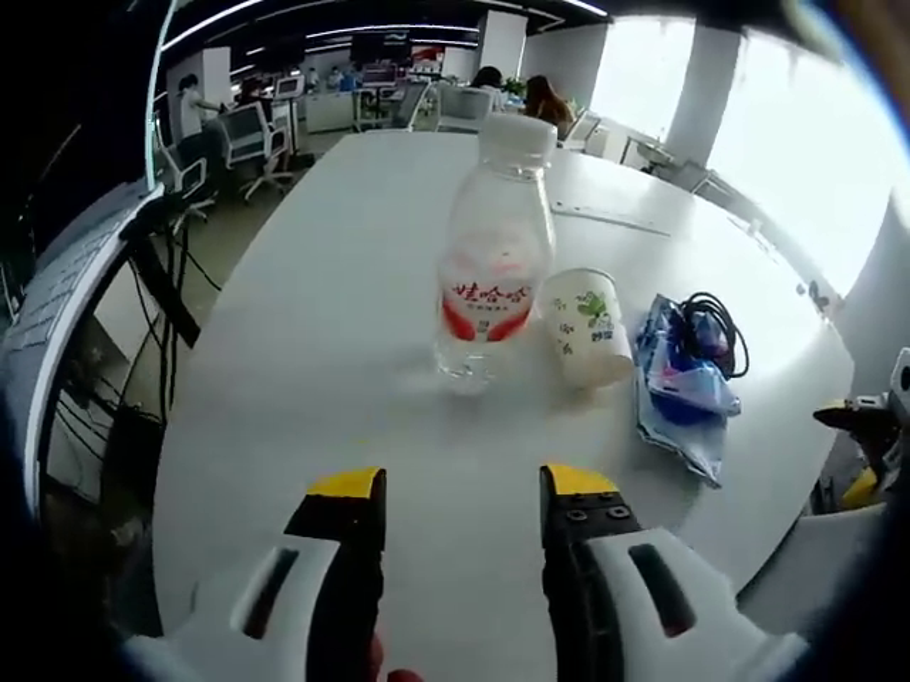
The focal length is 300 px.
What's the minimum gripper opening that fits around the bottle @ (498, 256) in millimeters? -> 49 mm
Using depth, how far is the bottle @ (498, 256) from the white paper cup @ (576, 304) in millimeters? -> 111 mm
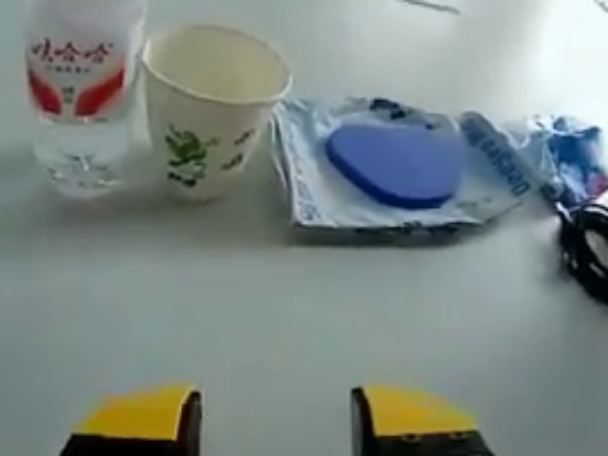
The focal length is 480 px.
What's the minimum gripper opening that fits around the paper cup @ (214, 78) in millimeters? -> 59 mm
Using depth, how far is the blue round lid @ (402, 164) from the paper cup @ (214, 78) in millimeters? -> 144 mm
